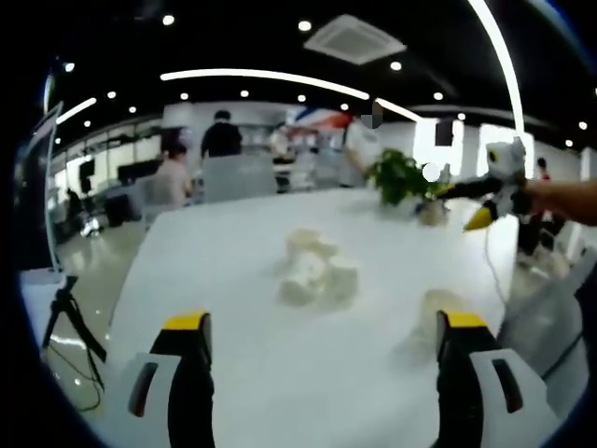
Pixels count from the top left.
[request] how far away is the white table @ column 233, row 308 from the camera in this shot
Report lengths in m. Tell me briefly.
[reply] The camera is separated from the white table @ column 233, row 308 by 0.317 meters.
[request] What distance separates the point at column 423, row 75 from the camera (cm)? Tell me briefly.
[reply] The point at column 423, row 75 sits 248.8 centimeters from the camera.
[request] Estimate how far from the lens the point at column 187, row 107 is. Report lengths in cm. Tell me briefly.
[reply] Along the camera's viewing axis, the point at column 187, row 107 is 330.0 centimeters out.
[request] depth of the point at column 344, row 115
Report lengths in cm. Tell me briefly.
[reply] The camera is separated from the point at column 344, row 115 by 526.2 centimeters.
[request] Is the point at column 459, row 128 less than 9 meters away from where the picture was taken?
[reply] yes
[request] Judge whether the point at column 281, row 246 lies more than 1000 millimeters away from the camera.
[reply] no
